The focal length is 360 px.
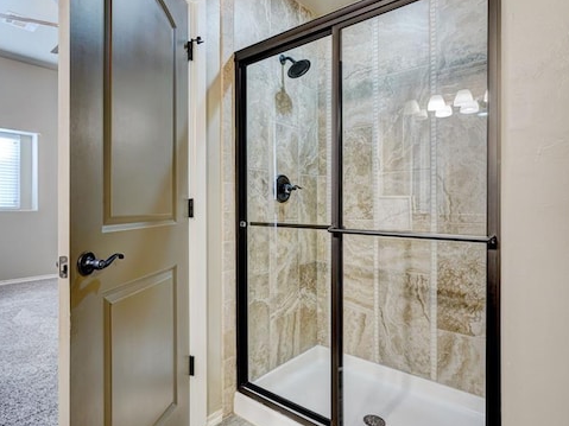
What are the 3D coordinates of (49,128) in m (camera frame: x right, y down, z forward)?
(-3.15, -1.13, 4.57)

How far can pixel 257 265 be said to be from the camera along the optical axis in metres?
2.08

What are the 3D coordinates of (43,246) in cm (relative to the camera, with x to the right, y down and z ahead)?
(-328, 45, 466)

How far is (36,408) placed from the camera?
1.85m

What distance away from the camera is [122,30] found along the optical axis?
1.19m

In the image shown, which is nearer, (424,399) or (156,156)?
(156,156)

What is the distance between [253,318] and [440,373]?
1116mm

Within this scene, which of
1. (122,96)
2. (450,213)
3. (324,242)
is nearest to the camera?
(122,96)

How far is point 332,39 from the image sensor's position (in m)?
1.59

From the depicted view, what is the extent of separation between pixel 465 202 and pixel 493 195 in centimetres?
92

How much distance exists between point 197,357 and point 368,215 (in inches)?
52.5

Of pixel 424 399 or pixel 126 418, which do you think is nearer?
pixel 126 418

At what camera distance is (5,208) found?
4.33m

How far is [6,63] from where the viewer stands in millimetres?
4119

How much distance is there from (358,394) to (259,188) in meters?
1.30

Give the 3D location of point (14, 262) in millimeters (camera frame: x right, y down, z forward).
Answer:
(-3474, 641, 4386)

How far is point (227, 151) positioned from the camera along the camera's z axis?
1840mm

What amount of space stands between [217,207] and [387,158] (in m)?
1.12

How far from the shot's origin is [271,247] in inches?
86.5

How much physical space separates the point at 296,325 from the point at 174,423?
103cm

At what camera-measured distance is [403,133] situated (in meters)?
2.21

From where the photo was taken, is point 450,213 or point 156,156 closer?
point 156,156

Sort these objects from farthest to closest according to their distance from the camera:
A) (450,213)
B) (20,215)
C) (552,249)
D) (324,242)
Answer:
(20,215), (324,242), (450,213), (552,249)
